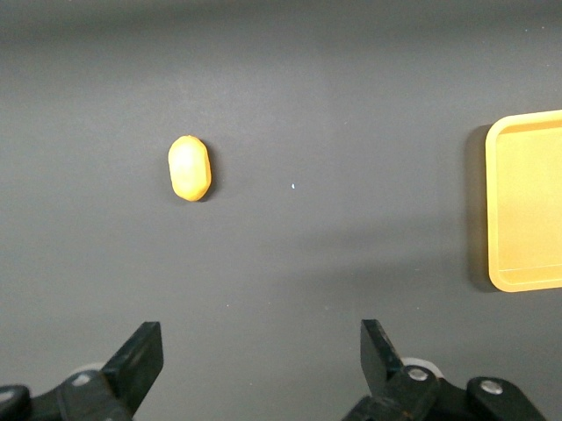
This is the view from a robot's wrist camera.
Question: Now find how far the spot at pixel x=356, y=53 is from the potato at x=189, y=168.
A: 13.7 cm B: 29.4 cm
Answer: B

Question: Now find how far the spot at pixel x=111, y=208 is from the spot at pixel x=504, y=40.
A: 42.0 cm B: 63.9 cm C: 97.3 cm
Answer: B

Question: Now find how far the spot at pixel x=32, y=78 is from the spot at pixel x=234, y=180.
A: 33.6 cm B: 19.0 cm
Answer: A

Question: Now find how far the spot at pixel x=475, y=343 is from the spot at pixel x=213, y=343.
A: 88.6 cm B: 181.1 cm C: 43.4 cm D: 21.2 cm
Answer: C

Question: Estimate the distance between the camera and the potato at x=189, y=168.
A: 47.3 cm B: 140.2 cm C: 81.4 cm D: 241.4 cm
Answer: A

